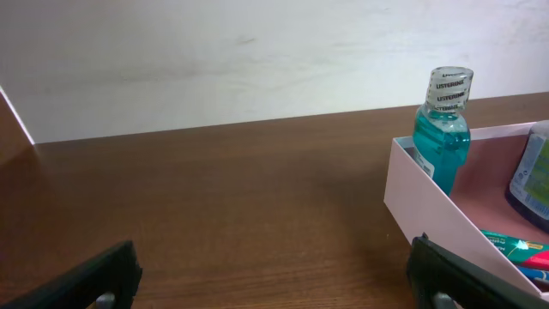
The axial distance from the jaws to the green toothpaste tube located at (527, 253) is 12.2 centimeters.
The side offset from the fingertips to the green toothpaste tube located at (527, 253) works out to 23.7 centimeters to the right.
